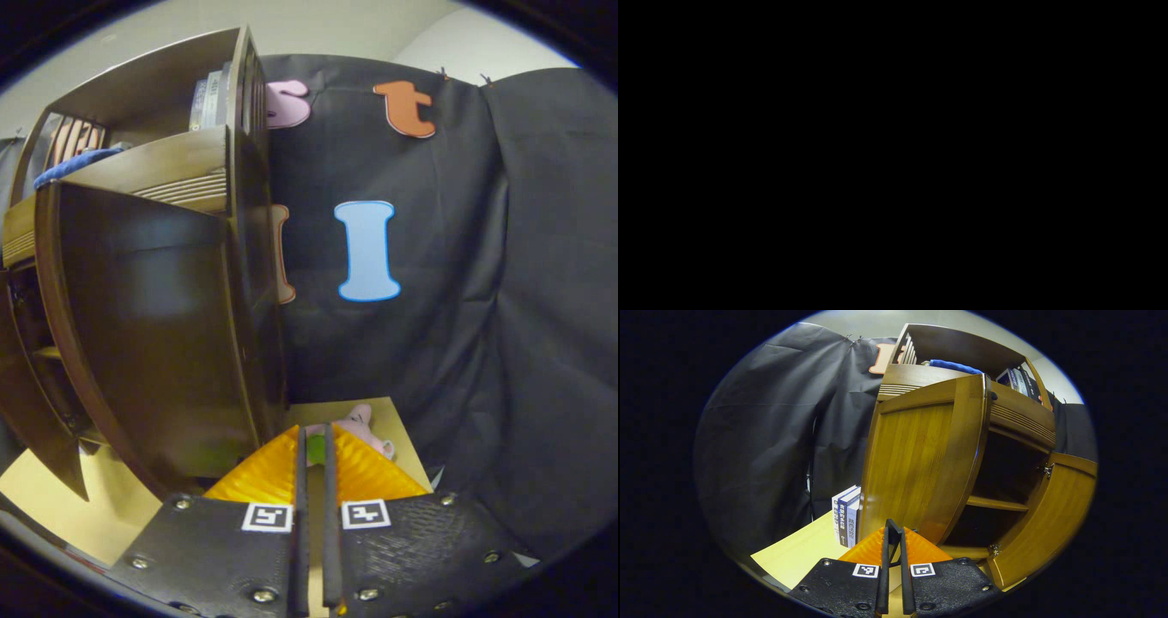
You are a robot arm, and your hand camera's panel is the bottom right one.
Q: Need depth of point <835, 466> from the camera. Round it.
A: Depth: 0.70 meters.
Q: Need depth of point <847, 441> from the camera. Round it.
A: Depth: 0.68 meters.
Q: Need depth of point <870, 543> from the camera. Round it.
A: Depth: 0.10 meters.
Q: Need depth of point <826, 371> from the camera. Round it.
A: Depth: 0.50 meters.
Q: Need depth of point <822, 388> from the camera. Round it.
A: Depth: 0.51 meters.
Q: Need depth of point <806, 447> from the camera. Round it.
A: Depth: 0.57 meters.
